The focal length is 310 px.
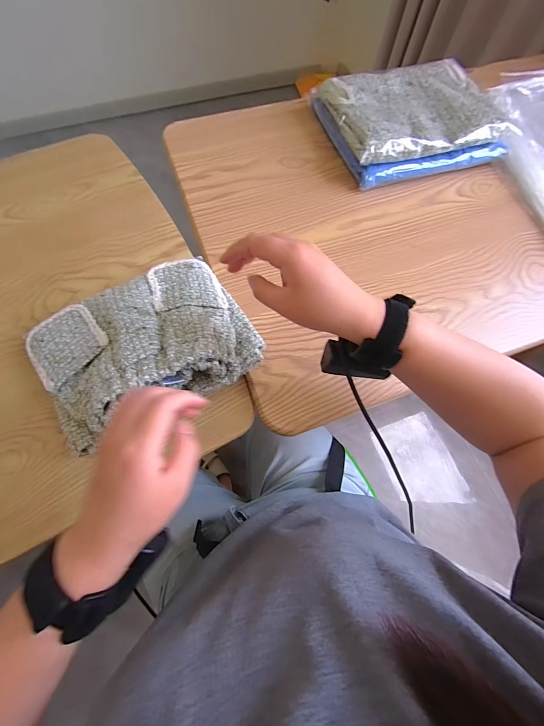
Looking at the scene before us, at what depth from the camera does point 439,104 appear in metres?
0.52

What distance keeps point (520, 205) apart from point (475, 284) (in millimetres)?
196

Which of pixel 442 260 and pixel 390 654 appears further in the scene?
pixel 442 260

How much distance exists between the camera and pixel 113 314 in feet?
1.17

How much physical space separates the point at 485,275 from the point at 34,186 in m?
0.71

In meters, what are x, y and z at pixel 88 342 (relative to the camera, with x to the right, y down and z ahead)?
(-0.213, -0.024, 0.363)

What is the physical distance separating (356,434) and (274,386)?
2.634 ft

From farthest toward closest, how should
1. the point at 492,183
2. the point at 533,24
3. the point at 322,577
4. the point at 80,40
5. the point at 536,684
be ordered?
the point at 80,40 → the point at 533,24 → the point at 492,183 → the point at 322,577 → the point at 536,684

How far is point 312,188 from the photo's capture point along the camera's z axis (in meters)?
0.52

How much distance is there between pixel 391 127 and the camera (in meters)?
0.48

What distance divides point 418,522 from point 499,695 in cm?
106.5

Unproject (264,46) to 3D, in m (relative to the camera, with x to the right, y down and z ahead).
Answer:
(-0.042, -1.830, 1.805)

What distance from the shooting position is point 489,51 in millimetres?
971

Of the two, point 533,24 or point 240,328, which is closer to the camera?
point 240,328

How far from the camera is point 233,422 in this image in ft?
1.29

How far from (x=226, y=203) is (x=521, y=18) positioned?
3.632ft

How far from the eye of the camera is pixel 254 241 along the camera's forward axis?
0.26 meters

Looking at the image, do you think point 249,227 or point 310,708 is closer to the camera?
point 310,708

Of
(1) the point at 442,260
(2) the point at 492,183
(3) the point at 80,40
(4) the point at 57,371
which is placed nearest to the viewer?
(4) the point at 57,371

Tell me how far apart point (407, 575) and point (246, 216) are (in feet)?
1.61

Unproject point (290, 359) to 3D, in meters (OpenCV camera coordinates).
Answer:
(0.024, -0.005, 0.411)

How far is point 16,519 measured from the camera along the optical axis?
0.34 metres

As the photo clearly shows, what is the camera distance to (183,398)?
243 mm
